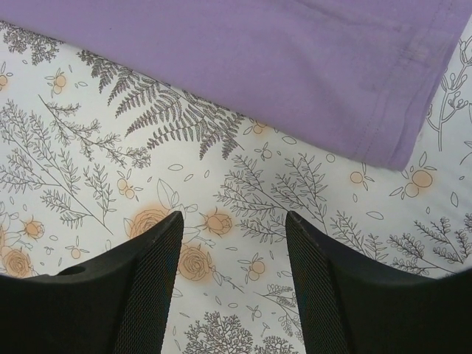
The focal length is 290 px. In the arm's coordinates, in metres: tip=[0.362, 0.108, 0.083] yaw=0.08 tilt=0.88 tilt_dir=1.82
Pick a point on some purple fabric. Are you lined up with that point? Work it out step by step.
Purple fabric: pixel (341, 74)
Where the gripper would land, going straight down: (252, 204)
Error right in the image ≈ 0.063 m
Error up in the image ≈ 0.093 m
Image right, in the arm's axes = (cos(yaw), sin(yaw)) = (cos(0.08), sin(0.08)) = (0.997, 0.080)
Image up, in the arm's axes = (-sin(yaw), cos(yaw)) = (-0.080, 0.997)
Move = error right * image right + error up * image up = 0.063 * (0.997, 0.080) + 0.093 * (-0.080, 0.997) = (0.055, 0.098) m
Goal = tip + move = (0.362, 0.108) + (0.055, 0.098) = (0.417, 0.206) m
Length of the move = sqrt(0.055^2 + 0.098^2) = 0.112 m
Lined up (within 0.02 m)? 0.112 >= 0.02, so no
